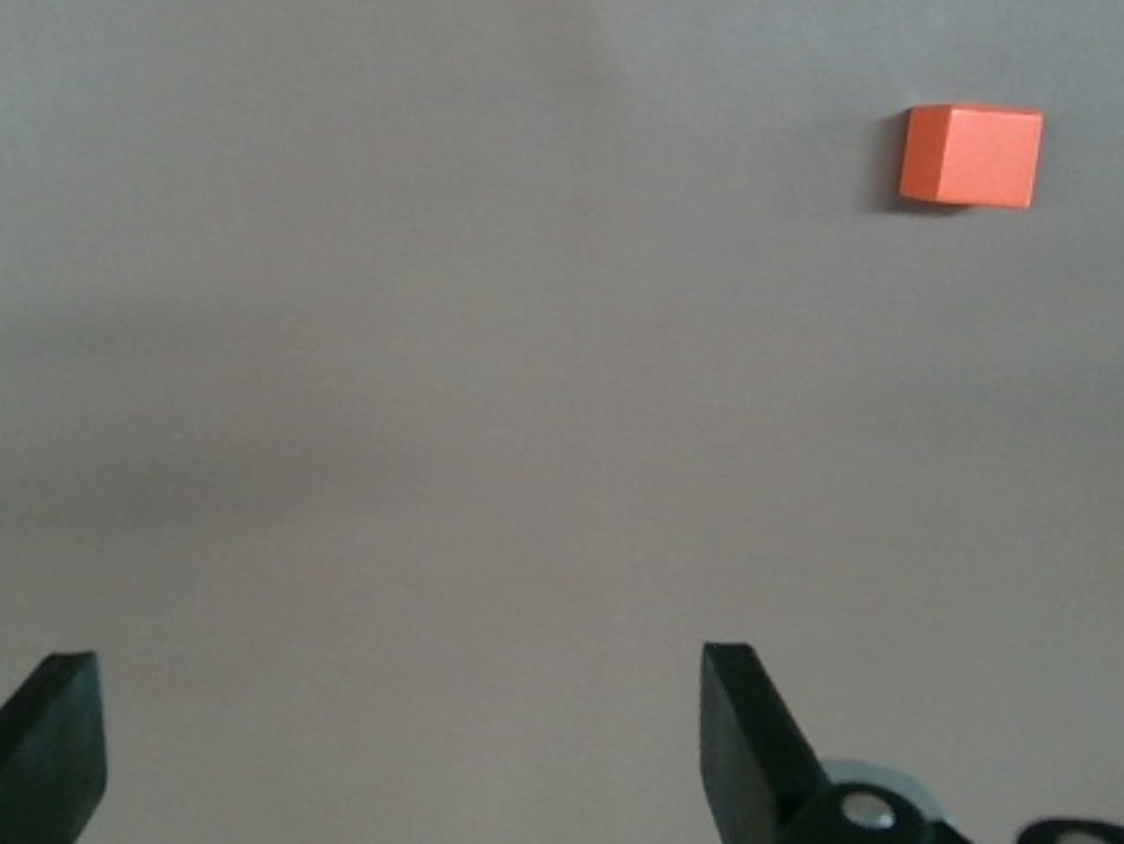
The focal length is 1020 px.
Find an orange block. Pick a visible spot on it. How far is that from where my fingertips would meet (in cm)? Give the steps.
Where the fingertips would meet: pixel (407, 666), depth: about 16.4 cm
Orange block: pixel (971, 155), depth: about 50.7 cm
Ahead = object depth - fingertip depth = 50.7 - 16.4 = 34.3 cm
Right of the fingertips: about 26.2 cm
Down from the fingertips: about -12.7 cm
Straight-line distance = sqrt(ahead^2 + right^2 + down^2) = sqrt(34.3^2 + 26.2^2 + (-12.7)^2) = 45.0 cm
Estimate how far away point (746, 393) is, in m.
0.57
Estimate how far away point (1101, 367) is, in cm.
57.2
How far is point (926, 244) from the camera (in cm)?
56.2
